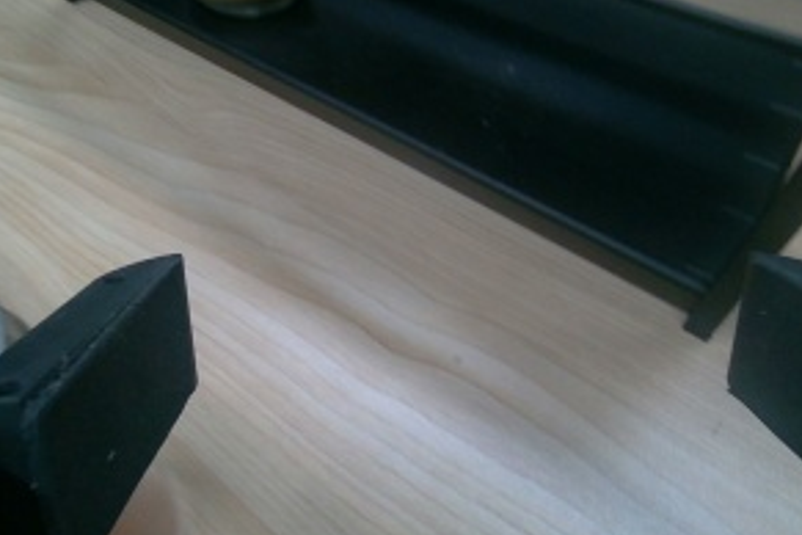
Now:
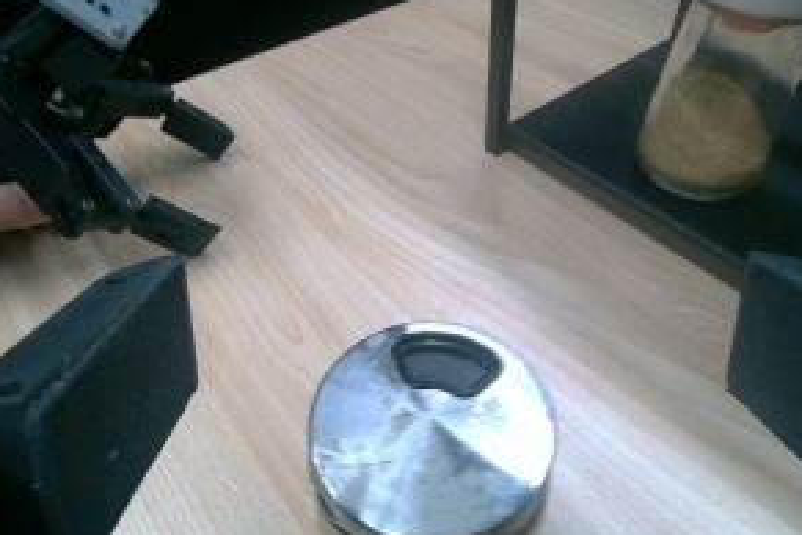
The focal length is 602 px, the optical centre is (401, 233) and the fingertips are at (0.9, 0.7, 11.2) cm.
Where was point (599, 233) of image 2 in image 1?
[156, 59]
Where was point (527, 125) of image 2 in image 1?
out of view
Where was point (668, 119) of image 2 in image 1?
out of view
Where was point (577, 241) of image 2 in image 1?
[131, 69]
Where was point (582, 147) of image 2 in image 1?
out of view
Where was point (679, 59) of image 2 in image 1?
out of view
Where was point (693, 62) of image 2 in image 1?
out of view
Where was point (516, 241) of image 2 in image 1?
[67, 76]
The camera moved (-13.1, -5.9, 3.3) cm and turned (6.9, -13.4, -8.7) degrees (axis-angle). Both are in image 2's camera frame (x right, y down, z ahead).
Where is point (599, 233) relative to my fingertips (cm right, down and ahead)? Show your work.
In image 1: (156, 59)
Lens distortion: small
Corrected for the turn = (156, 59) rotated by (-6.9, 13.4, 8.7) degrees = (333, 121)
Disparity in x = 333 - 599 = -266 px
Pixels from centre = 333 - 401 = -68 px
Depth = (focal length * move right - pixels from centre * move ahead) / disparity = (602 * (-13.1) - (-68) * 3.3) / (-266) = (-7886.2 - (-224.4)) / (-266) = -7661.8 / (-266) = 28.8 cm
Right of the camera = (x - centre x) * depth / focal length = (599 - 401) * 28.8 / 602 = 9.5 cm
Down from the camera = (y - centre y) * depth / focal length = (233 - 233) * 28.8 / 602 = 0.0 cm
From the fingertips = (right, down, depth) - fingertips = (9.5, 0.0, 28.8) - (0.9, 0.7, 11.2) = (8.6, -0.7, 17.6) cm
If I closed now, would that point be between the fingertips? no
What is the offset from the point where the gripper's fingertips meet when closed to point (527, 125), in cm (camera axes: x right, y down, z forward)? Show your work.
In image 1: out of view, so can't triangulate
Estimated depth ≈ 32.9 cm
Right of the camera = (x - centre x) * depth / focal length = (527 - 401) * 32.9 / 602 = 6.9 cm
Down from the camera = (y - centre y) * depth / focal length = (125 - 233) * 32.9 / 602 = -5.9 cm
From the fingertips = (right, down, depth) - fingertips = (6.9, -5.9, 32.9) - (0.9, 0.7, 11.2) = (6.0, -6.6, 21.7) cm
If I closed now, would that point be between the fingertips? no
